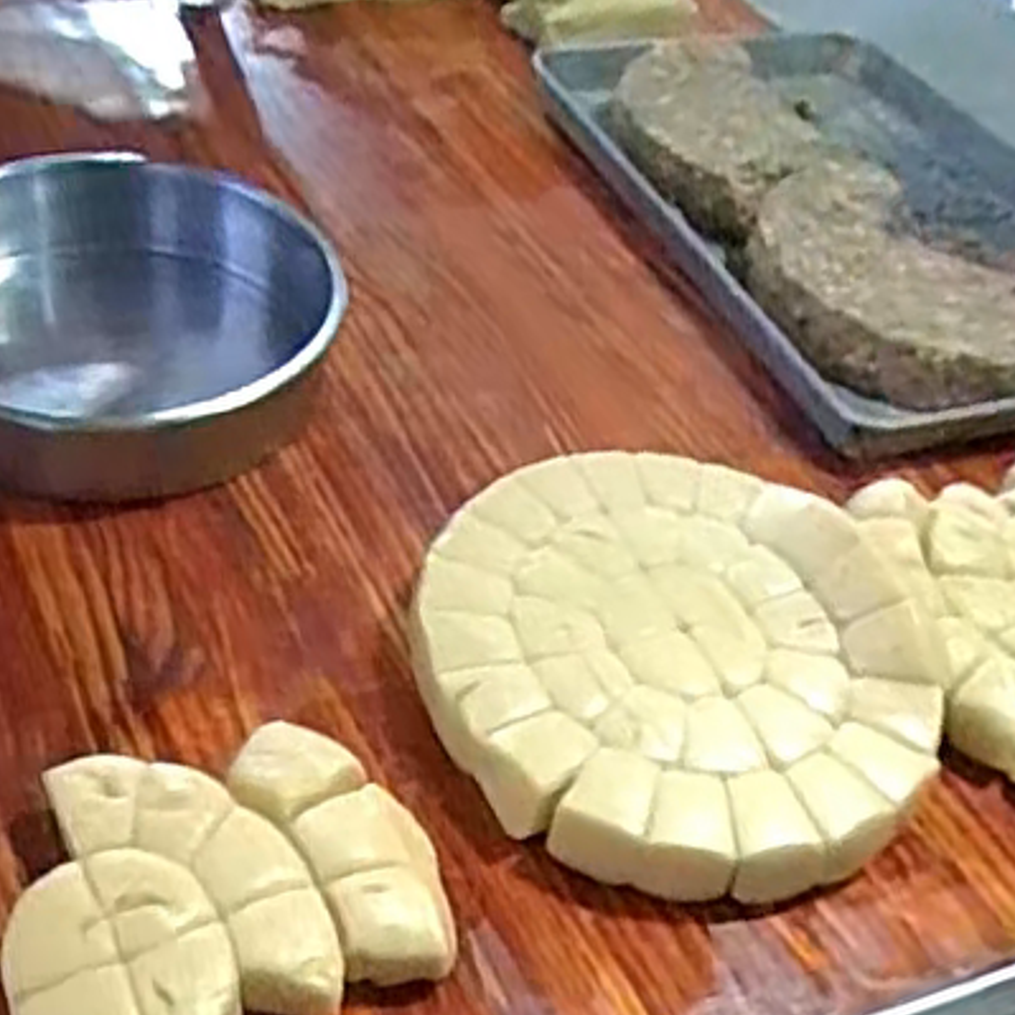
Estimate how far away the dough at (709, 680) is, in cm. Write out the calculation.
Opposite edges: (412, 670), (949, 673)
Real size ≈ 31.8 cm
Apparent size = √((949 - 412)² + (673 - 670)²) = 537 px
Focal length ≈ 1430 px
Depth = focal length · real size / apparent size = 1430 · 31.8 / 537 = 84.7 cm
